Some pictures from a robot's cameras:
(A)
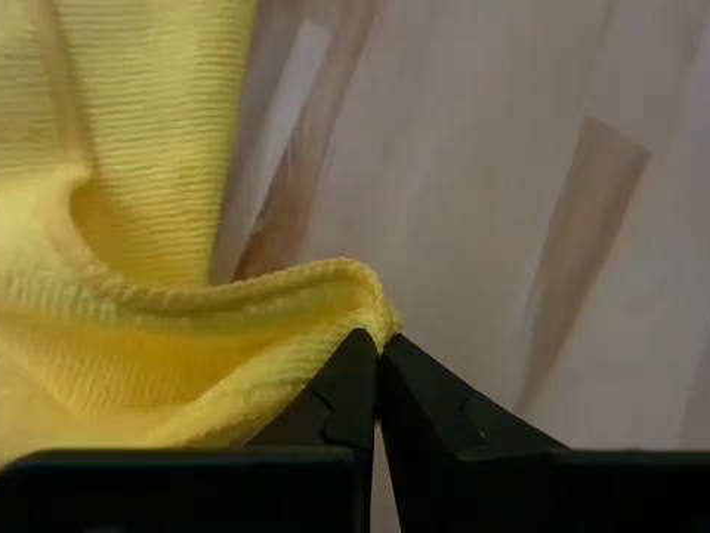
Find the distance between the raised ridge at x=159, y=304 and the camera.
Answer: ~110 millimetres.
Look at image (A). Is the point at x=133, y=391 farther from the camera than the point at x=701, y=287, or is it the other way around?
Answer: The point at x=701, y=287.
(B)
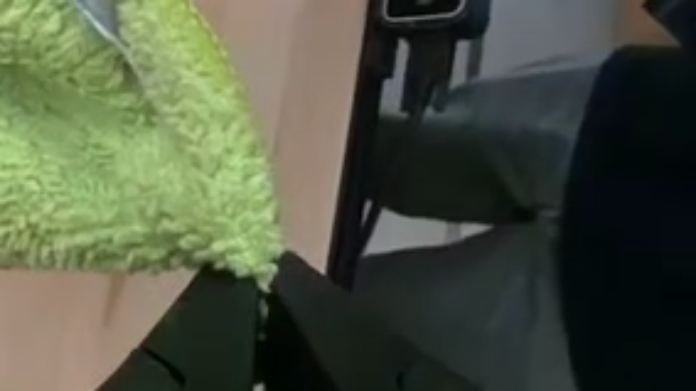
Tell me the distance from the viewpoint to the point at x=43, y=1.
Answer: ~108 millimetres.
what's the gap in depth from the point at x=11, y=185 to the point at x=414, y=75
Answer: ~320 millimetres.
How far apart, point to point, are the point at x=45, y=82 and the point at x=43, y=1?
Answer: ~12 millimetres.
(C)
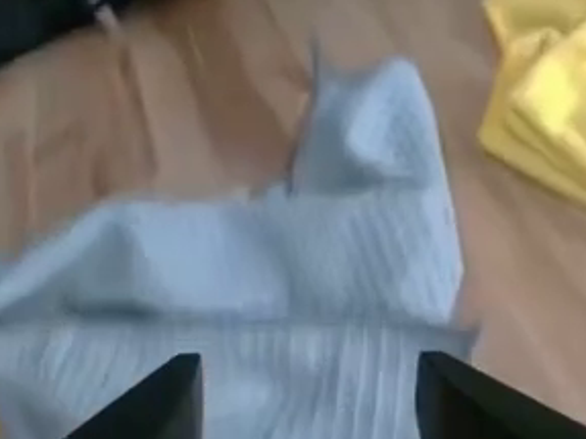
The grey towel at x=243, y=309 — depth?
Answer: ~301 millimetres.
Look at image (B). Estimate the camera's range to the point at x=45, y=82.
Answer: ~112 millimetres.
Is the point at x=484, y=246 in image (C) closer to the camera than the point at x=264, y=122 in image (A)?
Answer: No.
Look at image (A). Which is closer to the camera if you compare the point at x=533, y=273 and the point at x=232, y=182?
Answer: The point at x=232, y=182.
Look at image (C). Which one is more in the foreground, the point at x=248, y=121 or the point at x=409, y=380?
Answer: The point at x=409, y=380.
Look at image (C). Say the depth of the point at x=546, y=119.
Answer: ~295 millimetres.
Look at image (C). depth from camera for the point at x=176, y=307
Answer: ~301 millimetres.
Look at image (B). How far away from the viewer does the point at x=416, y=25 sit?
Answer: ~417 millimetres.
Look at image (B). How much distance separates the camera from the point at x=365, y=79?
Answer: ~423 millimetres.
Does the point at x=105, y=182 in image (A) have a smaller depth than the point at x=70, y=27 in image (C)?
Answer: Yes.
